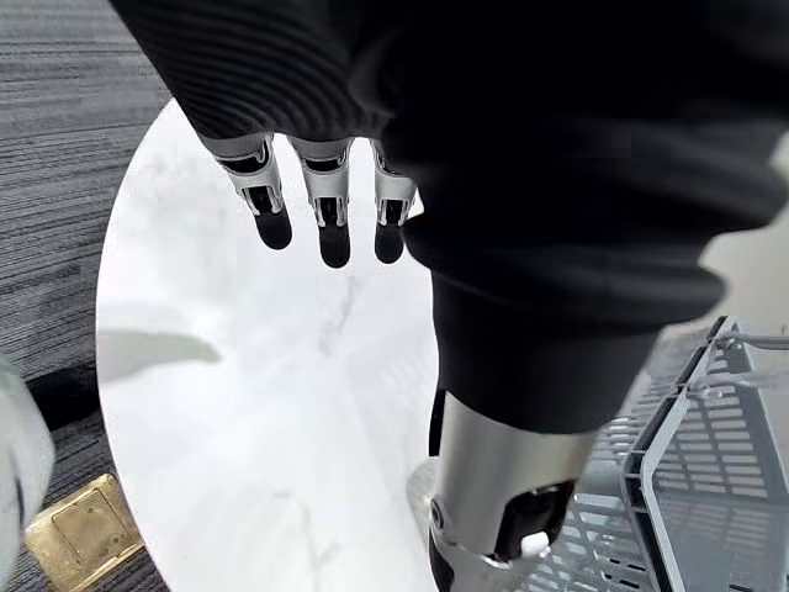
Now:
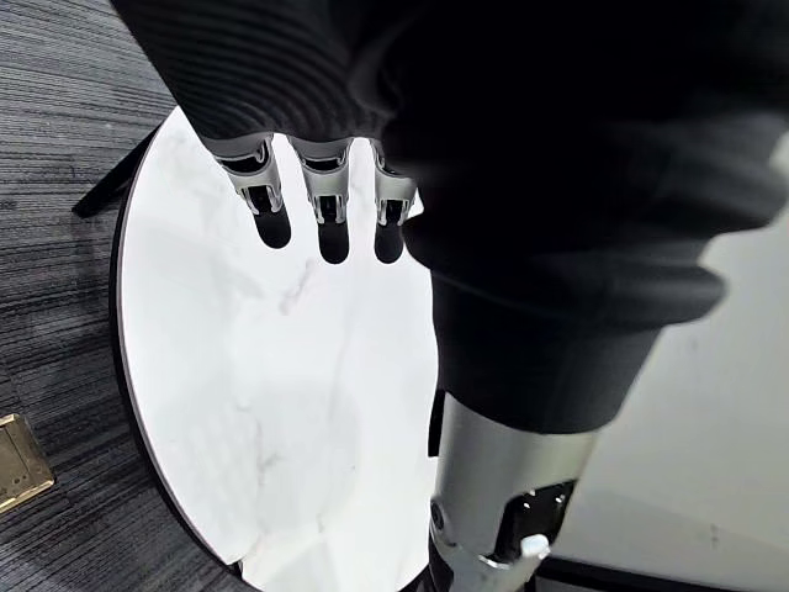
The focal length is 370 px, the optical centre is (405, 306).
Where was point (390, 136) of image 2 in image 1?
on the gripper
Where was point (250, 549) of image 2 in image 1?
out of view
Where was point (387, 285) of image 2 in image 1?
hidden
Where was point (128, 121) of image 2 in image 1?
hidden
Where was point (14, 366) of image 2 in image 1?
[101, 426]
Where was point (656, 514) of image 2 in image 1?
out of view
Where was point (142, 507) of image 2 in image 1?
hidden
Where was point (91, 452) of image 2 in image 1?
hidden
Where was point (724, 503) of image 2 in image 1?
out of view
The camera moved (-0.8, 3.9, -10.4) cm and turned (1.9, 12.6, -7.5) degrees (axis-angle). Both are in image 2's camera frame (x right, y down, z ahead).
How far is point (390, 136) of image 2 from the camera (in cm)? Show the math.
Match in image 1: it moves with the camera, so can't triangulate
Estimated depth ≈ 6.2 cm
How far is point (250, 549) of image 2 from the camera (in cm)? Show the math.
Match in image 1: out of view, so can't triangulate
Estimated depth ≈ 28.6 cm
